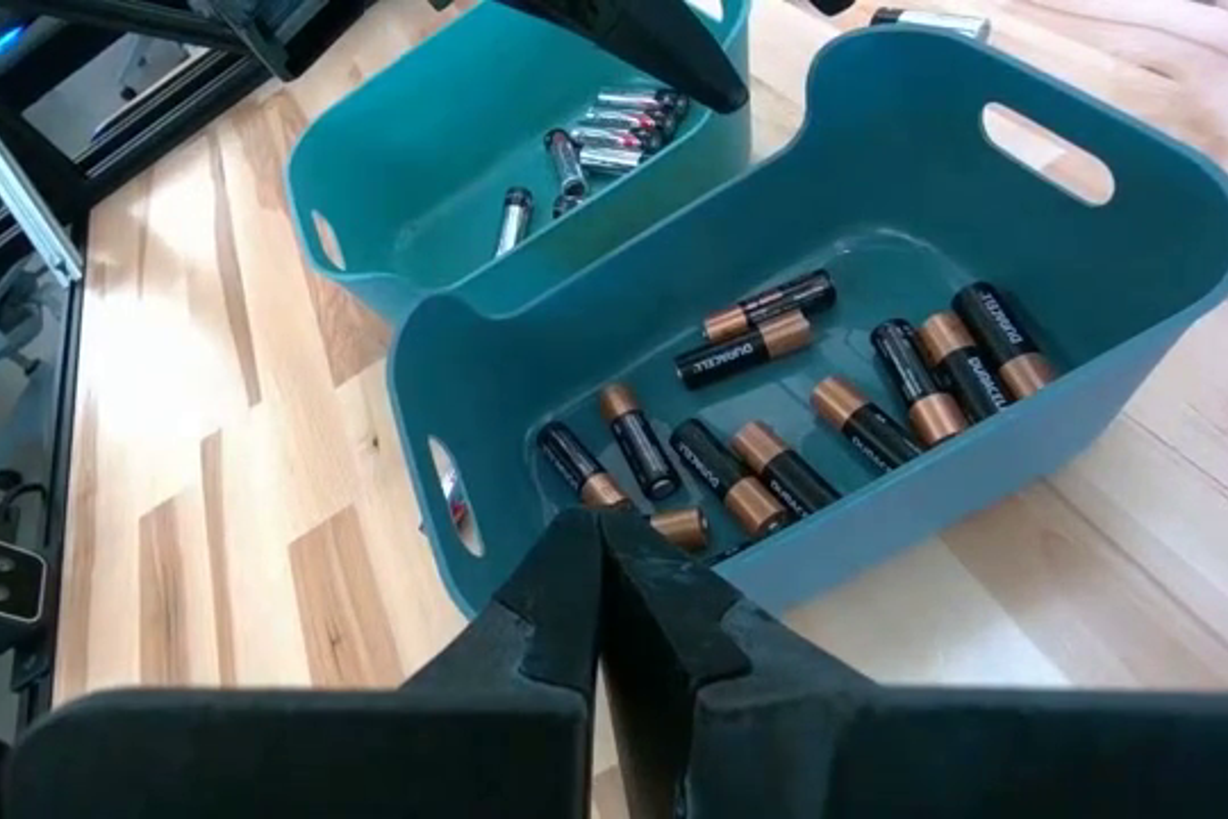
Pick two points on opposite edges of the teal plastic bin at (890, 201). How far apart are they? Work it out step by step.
True size ~ 20.4 cm
Opposite edges: (443, 574), (1145, 127)
Size in the image = sqrt((1145 - 443)**2 + (574 - 127)**2) = 832 px
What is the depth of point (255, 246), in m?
0.501
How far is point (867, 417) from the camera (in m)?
0.236
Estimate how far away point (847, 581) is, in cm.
22.6
